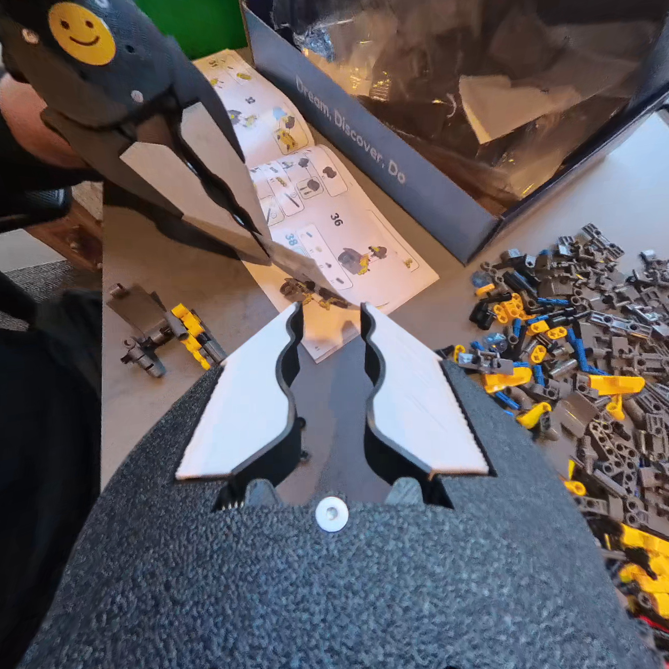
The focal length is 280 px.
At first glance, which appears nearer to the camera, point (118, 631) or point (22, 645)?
point (118, 631)

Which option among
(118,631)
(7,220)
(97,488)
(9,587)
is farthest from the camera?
(7,220)

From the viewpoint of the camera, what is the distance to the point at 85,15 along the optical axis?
142 millimetres

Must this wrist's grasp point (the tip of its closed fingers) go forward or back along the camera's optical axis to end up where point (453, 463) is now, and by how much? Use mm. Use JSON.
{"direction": "back", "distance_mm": 88}

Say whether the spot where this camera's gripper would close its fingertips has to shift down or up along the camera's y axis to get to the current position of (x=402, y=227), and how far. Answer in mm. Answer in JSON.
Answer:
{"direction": "up", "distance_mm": 82}

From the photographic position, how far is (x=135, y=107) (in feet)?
0.514

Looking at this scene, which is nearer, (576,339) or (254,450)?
(254,450)

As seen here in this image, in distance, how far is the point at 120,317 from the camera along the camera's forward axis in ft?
0.712

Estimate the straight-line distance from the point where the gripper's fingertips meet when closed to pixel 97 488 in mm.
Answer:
262

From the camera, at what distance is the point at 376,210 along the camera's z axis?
0.252 m

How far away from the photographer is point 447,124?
0.783 feet

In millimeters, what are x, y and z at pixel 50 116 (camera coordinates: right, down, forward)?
(-144, -111, 142)

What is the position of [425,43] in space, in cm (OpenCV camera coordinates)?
(7.1, -22.6, 21.8)

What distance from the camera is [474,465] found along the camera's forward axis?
0.211ft

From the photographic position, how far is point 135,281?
22.8 cm

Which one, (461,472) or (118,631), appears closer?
(118,631)

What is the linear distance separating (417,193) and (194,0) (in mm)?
304

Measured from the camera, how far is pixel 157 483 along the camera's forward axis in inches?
2.37

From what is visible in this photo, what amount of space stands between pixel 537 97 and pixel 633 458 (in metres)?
0.245

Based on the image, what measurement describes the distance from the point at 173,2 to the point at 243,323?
0.332 metres

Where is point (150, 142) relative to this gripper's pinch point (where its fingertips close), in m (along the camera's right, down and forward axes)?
(-0.116, -0.107, 0.025)

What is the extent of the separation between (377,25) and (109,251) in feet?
0.967

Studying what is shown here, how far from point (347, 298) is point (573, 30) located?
25.9 cm

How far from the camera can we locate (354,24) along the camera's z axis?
0.244 meters

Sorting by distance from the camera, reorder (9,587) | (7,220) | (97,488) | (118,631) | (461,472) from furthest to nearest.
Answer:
(7,220), (97,488), (9,587), (461,472), (118,631)

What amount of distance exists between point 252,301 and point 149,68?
146 millimetres

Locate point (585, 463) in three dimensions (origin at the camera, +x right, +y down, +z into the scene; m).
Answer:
(0.164, 0.085, 0.183)
